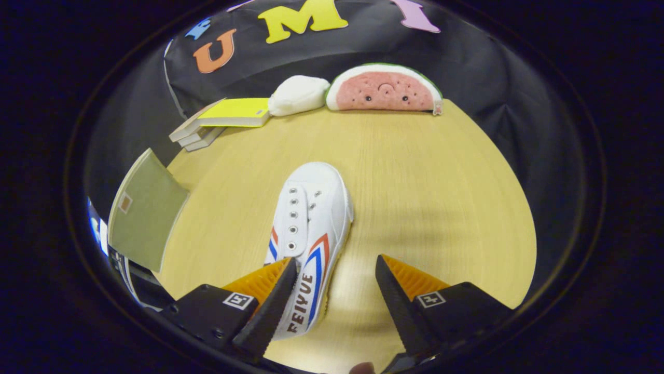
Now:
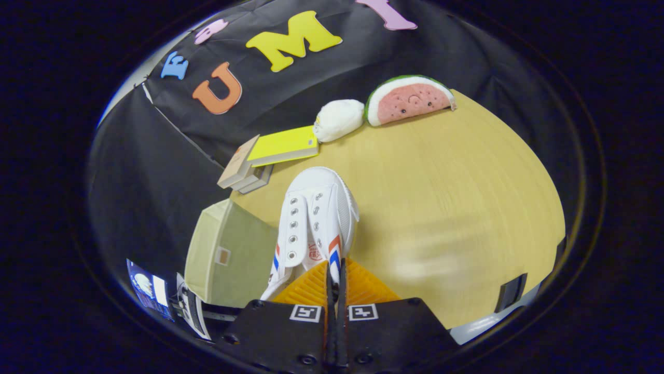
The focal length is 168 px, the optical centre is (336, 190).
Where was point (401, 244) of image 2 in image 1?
hidden
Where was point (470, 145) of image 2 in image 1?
[436, 152]
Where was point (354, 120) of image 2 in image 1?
[310, 98]
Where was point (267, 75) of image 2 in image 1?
[259, 45]
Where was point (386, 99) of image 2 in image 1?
[352, 81]
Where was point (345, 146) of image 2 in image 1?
[291, 123]
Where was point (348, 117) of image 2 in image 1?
[305, 93]
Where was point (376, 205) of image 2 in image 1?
[272, 191]
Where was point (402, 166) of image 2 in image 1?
[329, 154]
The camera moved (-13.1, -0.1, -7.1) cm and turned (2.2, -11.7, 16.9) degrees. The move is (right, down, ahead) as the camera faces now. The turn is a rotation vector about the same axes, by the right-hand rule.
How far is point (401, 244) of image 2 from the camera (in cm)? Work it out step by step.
Same point in image 1: hidden, so can't triangulate
Depth by eye: about 27.5 cm
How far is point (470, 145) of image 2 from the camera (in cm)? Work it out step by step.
Same point in image 1: (436, 152)
Lens distortion: too large to triangulate
Depth by eye: about 30.9 cm
